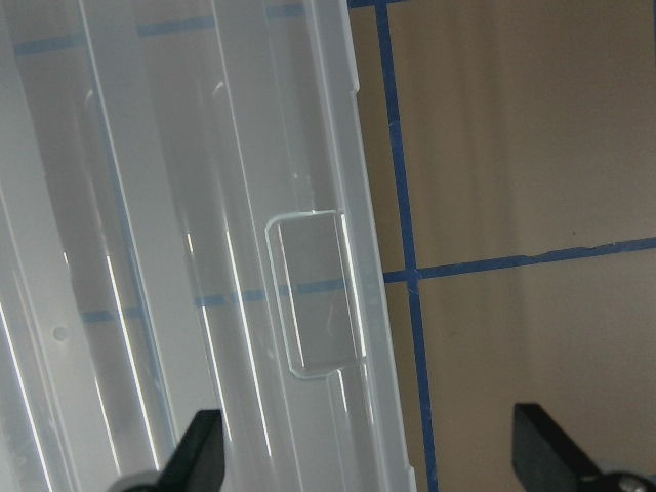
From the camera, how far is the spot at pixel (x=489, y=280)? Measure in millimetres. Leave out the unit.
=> 432
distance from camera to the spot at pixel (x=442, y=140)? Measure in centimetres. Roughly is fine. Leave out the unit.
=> 41
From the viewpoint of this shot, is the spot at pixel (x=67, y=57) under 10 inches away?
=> no
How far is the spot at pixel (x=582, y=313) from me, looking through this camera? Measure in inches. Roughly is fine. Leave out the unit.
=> 17
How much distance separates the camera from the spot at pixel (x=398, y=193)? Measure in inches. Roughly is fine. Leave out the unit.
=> 16
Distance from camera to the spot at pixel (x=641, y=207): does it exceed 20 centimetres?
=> yes
